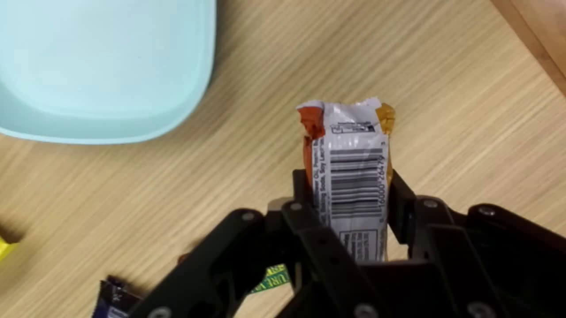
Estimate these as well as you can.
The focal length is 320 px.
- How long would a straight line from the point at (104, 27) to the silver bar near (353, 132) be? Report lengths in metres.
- That's roughly 0.200 m.
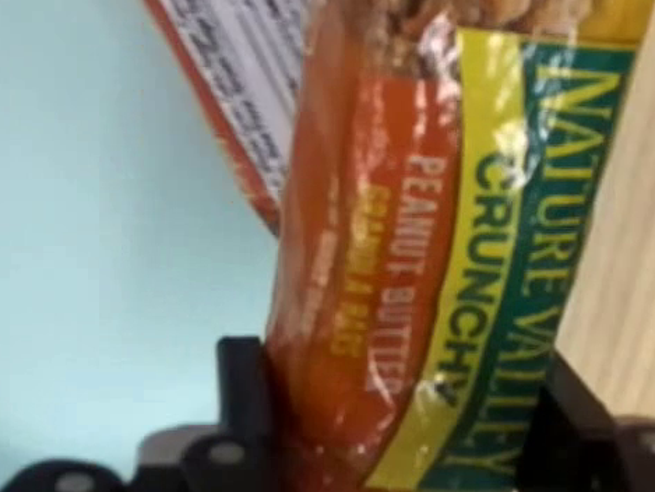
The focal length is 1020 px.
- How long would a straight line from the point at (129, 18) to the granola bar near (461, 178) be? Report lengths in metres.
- That's roughly 0.124 m.
